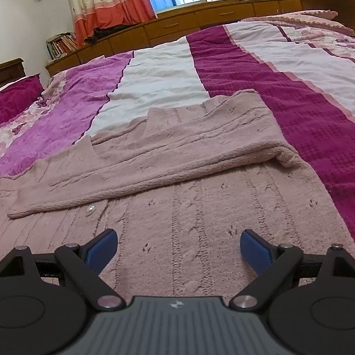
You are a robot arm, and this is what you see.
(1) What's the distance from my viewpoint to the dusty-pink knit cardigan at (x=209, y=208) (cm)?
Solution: About 18.9 cm
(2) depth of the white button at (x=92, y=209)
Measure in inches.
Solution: About 9.0 in
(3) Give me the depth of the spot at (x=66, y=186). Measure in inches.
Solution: About 11.8 in
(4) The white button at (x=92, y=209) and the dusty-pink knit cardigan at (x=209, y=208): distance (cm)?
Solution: About 12.4 cm
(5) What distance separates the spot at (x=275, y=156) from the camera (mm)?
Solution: About 211 mm
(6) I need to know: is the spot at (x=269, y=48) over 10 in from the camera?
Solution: Yes
